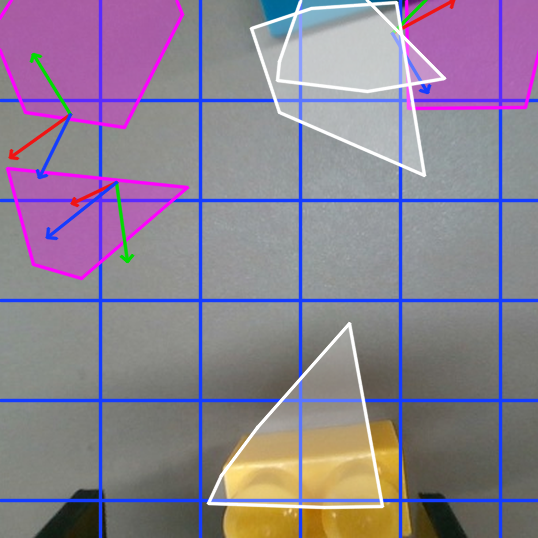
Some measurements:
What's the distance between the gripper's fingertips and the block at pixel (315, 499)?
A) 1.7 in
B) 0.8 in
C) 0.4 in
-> B
